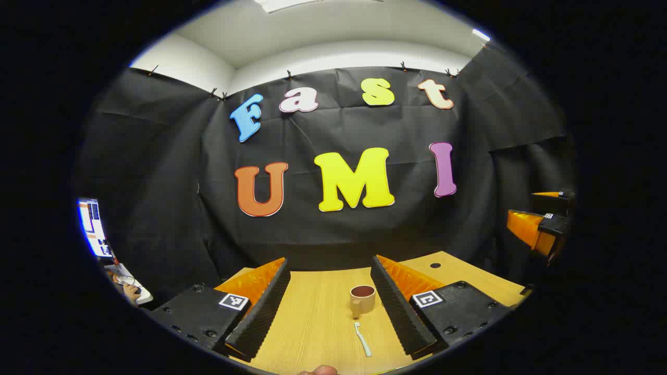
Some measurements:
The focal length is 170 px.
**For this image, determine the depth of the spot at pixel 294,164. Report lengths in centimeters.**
83.0 cm from the camera.

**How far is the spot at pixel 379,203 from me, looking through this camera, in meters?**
Depth: 0.804 m.

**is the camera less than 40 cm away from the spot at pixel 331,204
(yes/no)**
No

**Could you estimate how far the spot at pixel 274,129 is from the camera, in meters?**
About 0.839 m.

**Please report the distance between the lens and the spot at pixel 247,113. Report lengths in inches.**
Maybe 33.2 in.

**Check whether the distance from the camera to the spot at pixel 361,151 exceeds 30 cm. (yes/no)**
Yes

